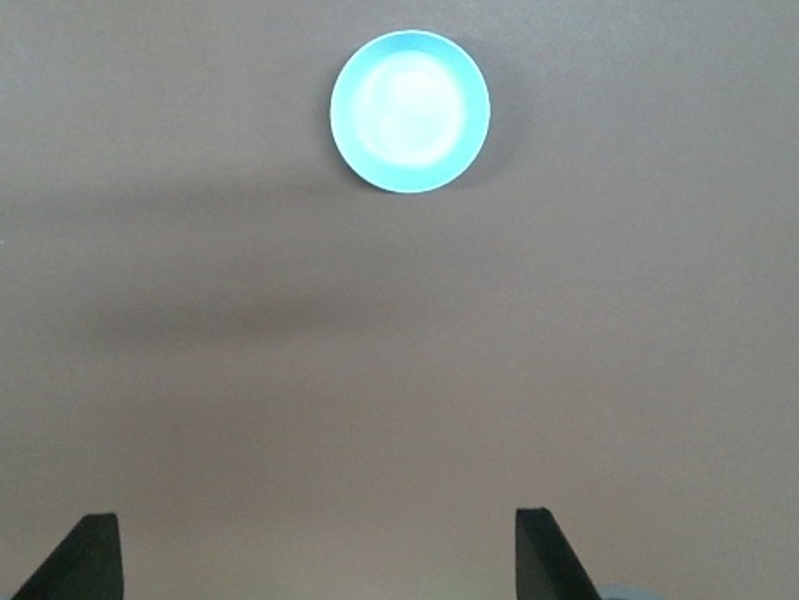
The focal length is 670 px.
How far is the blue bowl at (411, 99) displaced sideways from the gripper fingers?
2.1 in to the right
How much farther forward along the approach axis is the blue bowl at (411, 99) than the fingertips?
15.9 in
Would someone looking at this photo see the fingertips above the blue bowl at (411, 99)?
no
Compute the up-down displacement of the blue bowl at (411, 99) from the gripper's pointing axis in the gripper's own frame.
6.2 in up
